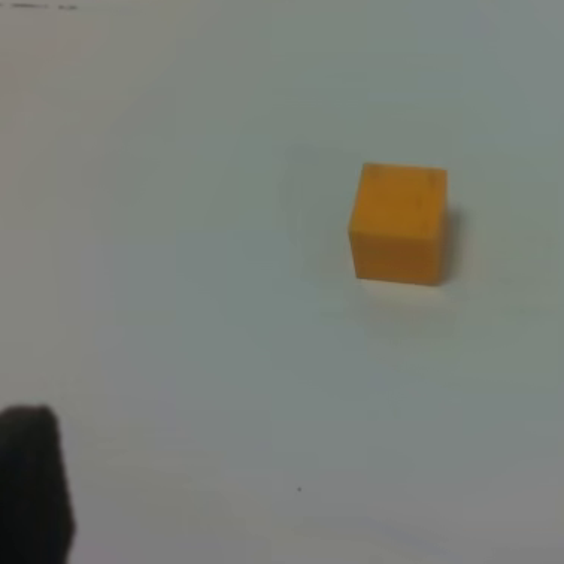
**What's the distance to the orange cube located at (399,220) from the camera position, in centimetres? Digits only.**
39.0

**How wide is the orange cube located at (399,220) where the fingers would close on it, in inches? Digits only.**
1.6

